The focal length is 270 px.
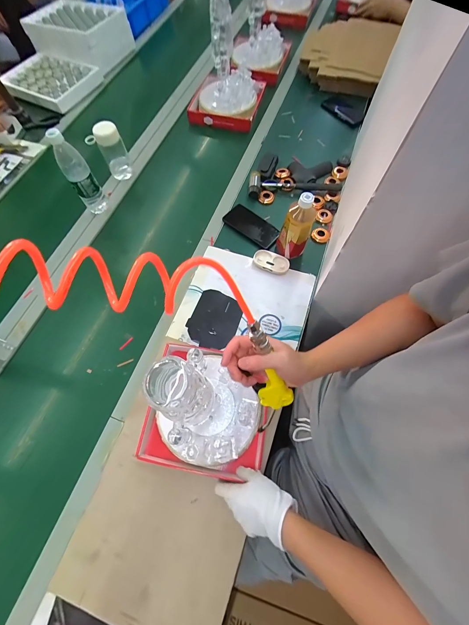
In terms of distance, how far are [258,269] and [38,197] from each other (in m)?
0.807

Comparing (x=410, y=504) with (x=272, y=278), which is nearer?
(x=410, y=504)

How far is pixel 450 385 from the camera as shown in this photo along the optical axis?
0.249 meters

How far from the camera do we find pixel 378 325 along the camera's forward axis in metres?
0.393

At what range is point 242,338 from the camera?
393mm

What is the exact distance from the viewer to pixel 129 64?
118.8 centimetres

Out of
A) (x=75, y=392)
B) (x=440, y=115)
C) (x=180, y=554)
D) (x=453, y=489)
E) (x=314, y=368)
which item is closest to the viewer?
(x=453, y=489)

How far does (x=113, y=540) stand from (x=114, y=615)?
0.336 feet

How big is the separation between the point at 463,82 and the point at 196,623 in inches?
31.11

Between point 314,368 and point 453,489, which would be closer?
point 453,489

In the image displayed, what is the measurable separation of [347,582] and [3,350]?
0.799 metres

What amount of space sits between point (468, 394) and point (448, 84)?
0.849 ft

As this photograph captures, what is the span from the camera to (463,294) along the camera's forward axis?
0.291m

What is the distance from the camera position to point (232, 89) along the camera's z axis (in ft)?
2.878

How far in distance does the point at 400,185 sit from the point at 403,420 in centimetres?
30.0

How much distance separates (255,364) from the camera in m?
0.364

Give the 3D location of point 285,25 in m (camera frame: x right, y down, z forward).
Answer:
(0.230, -1.301, 1.225)

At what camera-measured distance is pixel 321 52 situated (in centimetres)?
102.0

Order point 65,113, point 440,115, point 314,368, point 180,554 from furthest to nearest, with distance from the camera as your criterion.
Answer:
point 65,113 → point 180,554 → point 314,368 → point 440,115

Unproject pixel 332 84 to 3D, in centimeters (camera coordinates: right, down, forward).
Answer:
(37.0, -86.2, 102.3)

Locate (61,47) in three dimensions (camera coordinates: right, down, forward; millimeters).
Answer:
(-675, -1031, 1033)

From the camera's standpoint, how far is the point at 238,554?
1.607 ft

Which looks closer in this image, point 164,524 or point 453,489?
point 453,489
